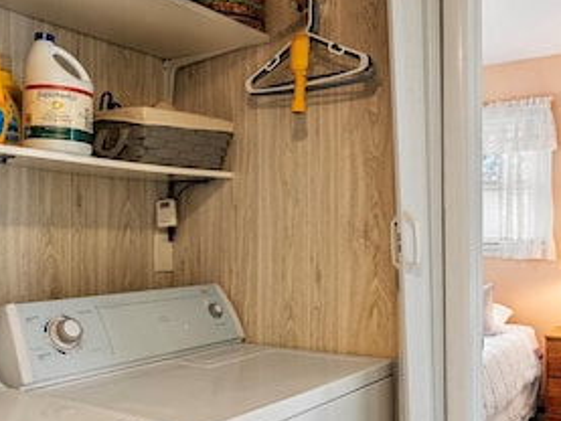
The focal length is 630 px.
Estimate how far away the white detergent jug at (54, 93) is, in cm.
140.9
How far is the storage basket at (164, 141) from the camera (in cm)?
165.1
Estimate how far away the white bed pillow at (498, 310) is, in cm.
428.3
